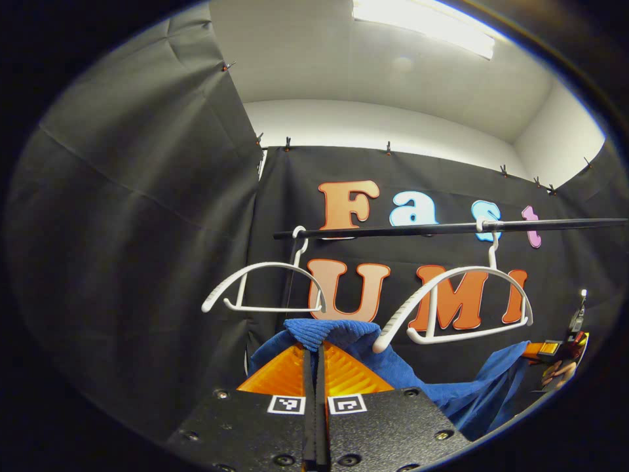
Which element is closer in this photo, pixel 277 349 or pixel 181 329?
pixel 277 349

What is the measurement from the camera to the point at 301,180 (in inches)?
40.04

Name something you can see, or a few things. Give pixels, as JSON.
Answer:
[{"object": "blue garment", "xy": [421, 384]}]

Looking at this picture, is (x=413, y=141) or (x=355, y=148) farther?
(x=413, y=141)

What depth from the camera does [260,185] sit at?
1044 millimetres

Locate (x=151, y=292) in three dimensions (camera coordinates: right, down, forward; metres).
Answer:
(-0.427, 0.164, 0.409)

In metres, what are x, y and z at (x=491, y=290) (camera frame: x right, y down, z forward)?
(0.803, 0.274, 0.666)

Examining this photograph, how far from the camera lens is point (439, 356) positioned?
0.611m

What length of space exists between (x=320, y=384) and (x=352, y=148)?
1.209 metres

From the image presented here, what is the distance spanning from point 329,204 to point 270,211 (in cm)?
28.0

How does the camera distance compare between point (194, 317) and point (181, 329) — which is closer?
point (181, 329)

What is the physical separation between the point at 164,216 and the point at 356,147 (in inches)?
40.74

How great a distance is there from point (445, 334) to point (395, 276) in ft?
1.207

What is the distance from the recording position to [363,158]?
3.398 ft

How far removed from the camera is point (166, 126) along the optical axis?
1.174 ft

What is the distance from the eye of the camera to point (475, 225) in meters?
0.250

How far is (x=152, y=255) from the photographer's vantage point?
1.356 ft

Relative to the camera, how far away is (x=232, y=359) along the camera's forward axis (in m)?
0.660
